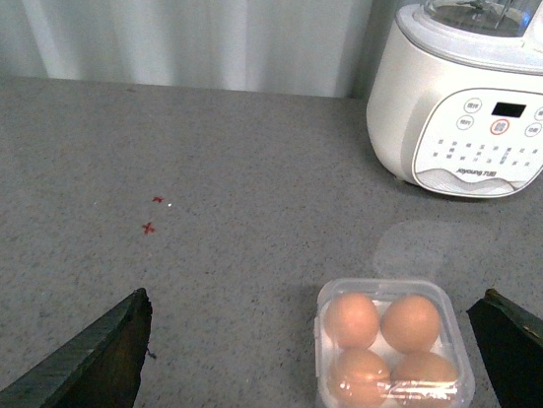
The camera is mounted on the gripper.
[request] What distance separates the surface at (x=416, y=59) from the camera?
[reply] approx. 417 millimetres
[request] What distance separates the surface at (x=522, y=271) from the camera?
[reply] approx. 410 millimetres
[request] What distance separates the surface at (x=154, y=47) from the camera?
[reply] approx. 638 millimetres
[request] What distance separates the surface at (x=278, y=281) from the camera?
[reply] approx. 372 millimetres
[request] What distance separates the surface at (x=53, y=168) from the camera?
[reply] approx. 474 millimetres
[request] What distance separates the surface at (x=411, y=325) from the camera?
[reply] approx. 283 millimetres
